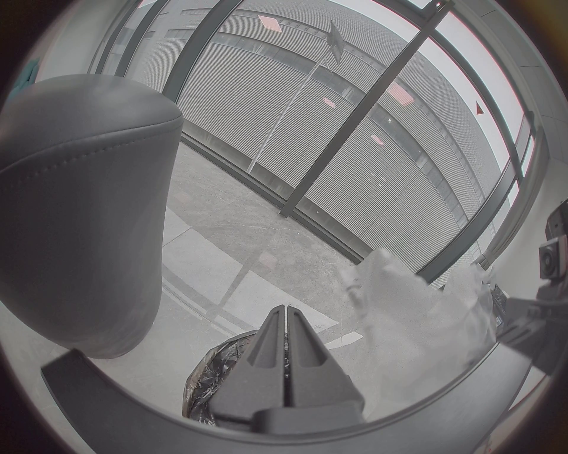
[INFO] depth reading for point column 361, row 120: 74.3 cm
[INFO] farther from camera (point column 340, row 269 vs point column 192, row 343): point column 340, row 269
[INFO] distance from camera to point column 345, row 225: 118.9 cm
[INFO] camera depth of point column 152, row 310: 21.5 cm
